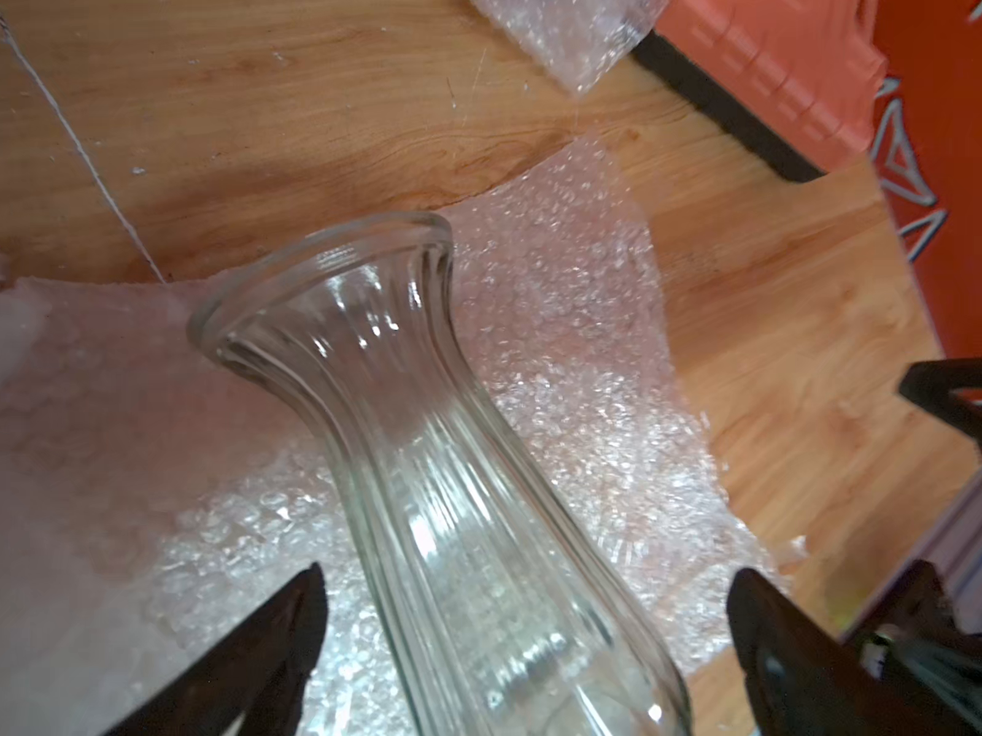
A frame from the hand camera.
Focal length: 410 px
To line the gripper up with the bubble wrap @ (x=576, y=34) along the image's horizontal axis, should it move left or right? Answer in JSON.
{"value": "right"}

Determine whether a 10 cm forward translation of the gripper moves the fingertips beyond the point level with the bubble wrap @ (x=576, y=34). Answer in JSON.
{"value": false}

